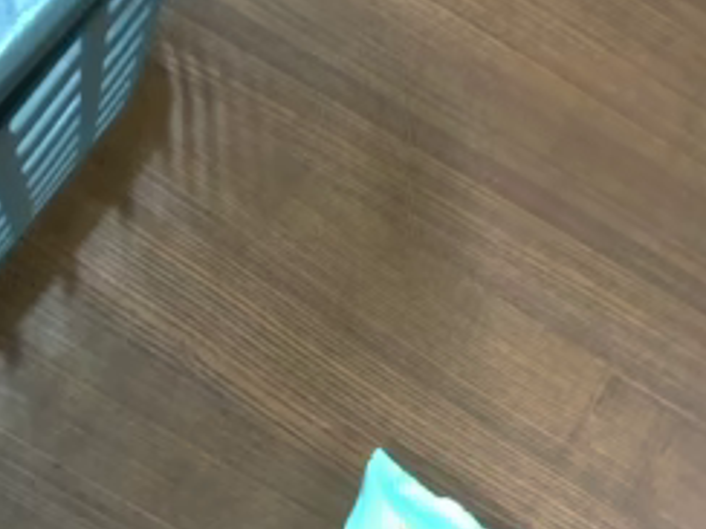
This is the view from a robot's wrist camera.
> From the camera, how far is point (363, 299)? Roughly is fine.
Around 16 inches.
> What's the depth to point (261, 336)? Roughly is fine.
Around 16 inches.
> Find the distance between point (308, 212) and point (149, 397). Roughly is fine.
Around 4 inches.
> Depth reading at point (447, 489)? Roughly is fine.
Around 16 inches.
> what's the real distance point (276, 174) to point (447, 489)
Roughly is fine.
Around 6 inches.
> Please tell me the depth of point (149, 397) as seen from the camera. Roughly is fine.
Around 15 inches.
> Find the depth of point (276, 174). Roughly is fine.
Around 16 inches.
